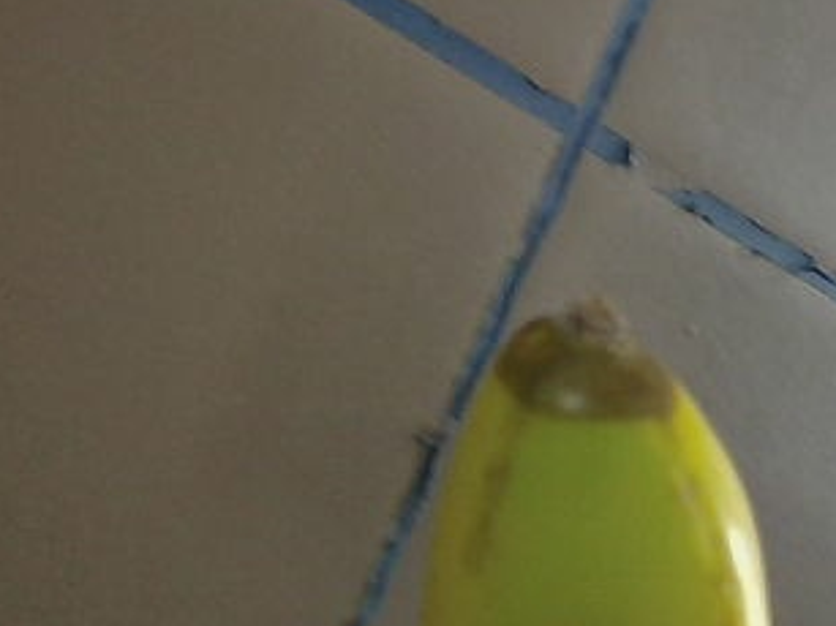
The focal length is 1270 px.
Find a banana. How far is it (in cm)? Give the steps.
Pixel: (597, 621)
Edges: (431, 551), (758, 551)
Span in pixels = 758 - 431 = 327 px
Physical span ≈ 3.3 cm
Distance from the camera = focal length × physical span / span in pixels = 1270 × 3.3 / 327 = 12.8 cm
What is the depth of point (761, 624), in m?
0.124
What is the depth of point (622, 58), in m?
0.423
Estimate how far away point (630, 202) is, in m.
0.434
